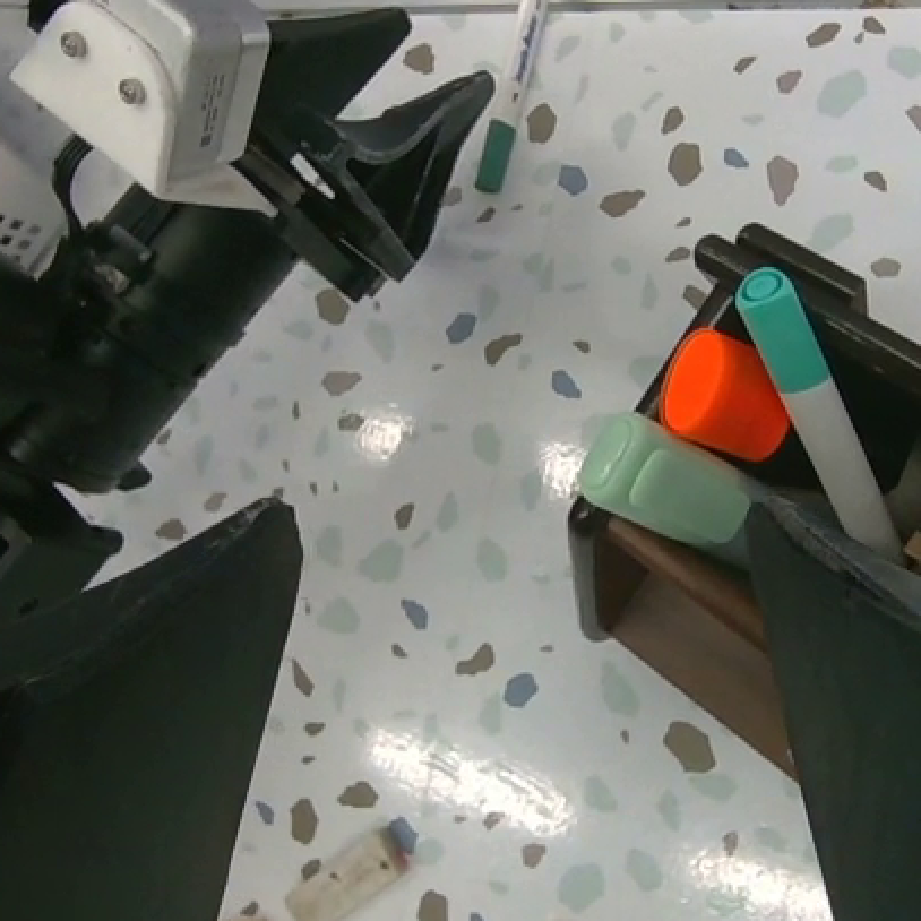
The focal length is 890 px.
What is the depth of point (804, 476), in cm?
24.1
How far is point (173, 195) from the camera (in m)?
0.223
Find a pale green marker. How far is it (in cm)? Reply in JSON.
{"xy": [537, 12], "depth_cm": 41.1}
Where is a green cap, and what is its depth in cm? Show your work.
Pixel: (641, 471)
Endpoints: (646, 525), (687, 442)
Size in pixels = sqrt((687 - 646)^2 + (525 - 442)^2) = 93 px
Actual size ≈ 2.2 cm
Distance from the camera = focal length * actual size / size in pixels = 890 * 2.2 / 93 = 21.1 cm
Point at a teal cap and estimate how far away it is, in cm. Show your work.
Pixel: (768, 302)
Endpoints: (753, 343), (807, 318)
Size in pixels = sqrt((807 - 753)^2 + (343 - 318)^2) = 60 px
Actual size ≈ 1.3 cm
Distance from the camera = focal length * actual size / size in pixels = 890 * 1.3 / 60 = 19.3 cm
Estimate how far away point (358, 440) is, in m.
0.411
